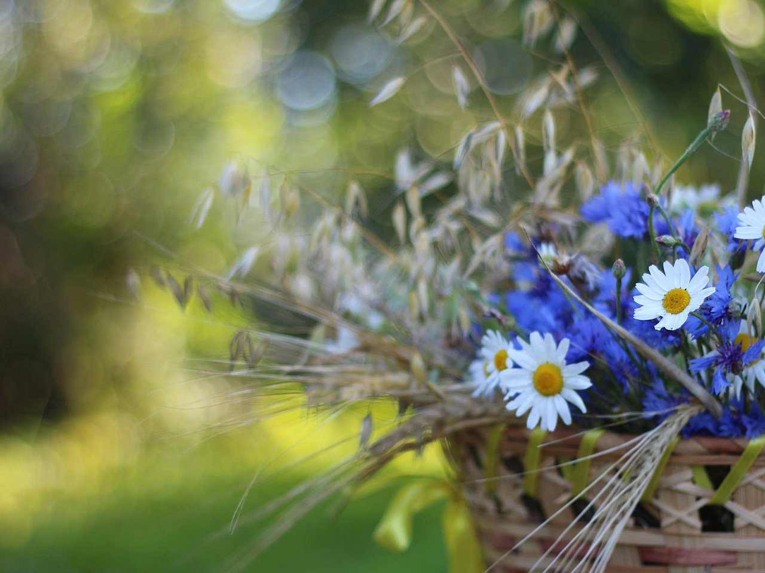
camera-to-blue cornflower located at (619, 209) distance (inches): 18.1
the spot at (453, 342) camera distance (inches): 20.7
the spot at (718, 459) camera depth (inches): 16.3
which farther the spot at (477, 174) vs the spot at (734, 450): spot at (477, 174)
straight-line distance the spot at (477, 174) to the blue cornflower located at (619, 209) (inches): 3.4
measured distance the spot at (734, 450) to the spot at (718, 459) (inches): 0.3
